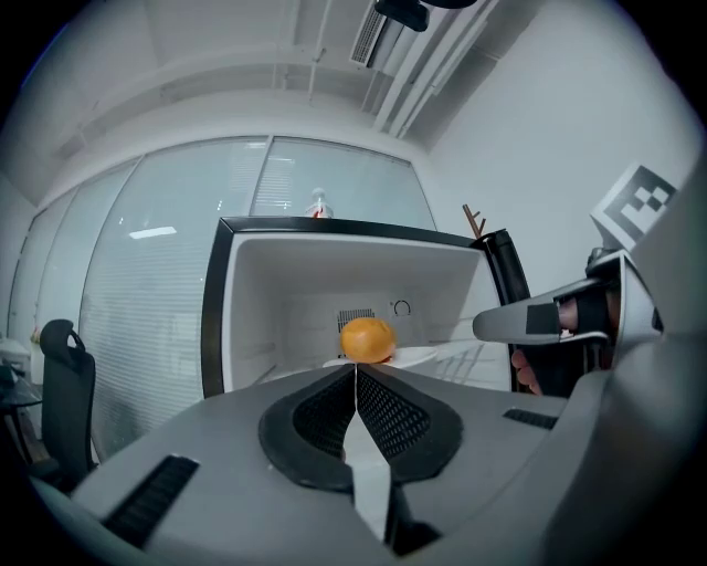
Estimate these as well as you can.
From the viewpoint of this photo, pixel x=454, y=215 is 101.9 cm away.
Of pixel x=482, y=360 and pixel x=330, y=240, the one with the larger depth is pixel x=482, y=360.
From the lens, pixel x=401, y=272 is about 28.6 cm away.
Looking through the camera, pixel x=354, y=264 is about 23.3 cm away.
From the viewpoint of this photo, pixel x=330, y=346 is 32.6 cm away.
